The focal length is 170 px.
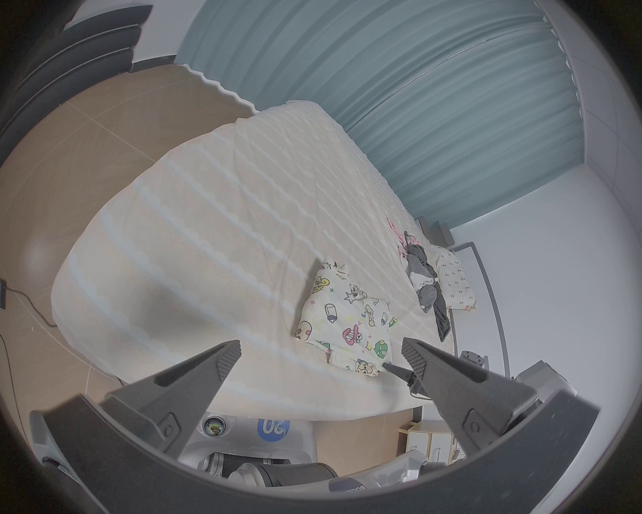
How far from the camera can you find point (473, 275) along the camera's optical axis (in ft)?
4.468

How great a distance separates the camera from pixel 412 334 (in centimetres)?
62.9

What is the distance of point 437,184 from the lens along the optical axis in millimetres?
1457

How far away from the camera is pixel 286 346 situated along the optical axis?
0.266m

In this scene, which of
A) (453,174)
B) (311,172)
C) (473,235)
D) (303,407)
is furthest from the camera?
(473,235)

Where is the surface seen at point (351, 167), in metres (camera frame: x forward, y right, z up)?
(0.814, 0.163, 0.455)

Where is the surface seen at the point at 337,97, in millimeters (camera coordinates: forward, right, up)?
(1011, 131, 1200)

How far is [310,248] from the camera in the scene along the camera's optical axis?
1.306 ft

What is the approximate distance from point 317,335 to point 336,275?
0.128 m

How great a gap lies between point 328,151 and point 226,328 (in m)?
0.761

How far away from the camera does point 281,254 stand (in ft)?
1.093

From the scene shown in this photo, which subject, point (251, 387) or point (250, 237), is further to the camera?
point (250, 237)

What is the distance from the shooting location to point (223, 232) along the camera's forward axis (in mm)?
266

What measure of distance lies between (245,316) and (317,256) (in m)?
0.212

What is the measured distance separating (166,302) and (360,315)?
0.338m

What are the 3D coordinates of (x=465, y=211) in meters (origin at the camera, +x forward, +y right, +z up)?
(1.636, 1.731, 0.534)

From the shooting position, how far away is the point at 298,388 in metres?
0.250

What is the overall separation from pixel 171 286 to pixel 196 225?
0.103 m

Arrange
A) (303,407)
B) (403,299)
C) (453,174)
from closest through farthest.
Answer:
(303,407) → (403,299) → (453,174)

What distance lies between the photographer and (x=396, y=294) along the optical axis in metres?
0.640

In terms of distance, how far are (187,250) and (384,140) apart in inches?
62.60

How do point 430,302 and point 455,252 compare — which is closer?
point 430,302

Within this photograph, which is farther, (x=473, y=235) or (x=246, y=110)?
(x=473, y=235)
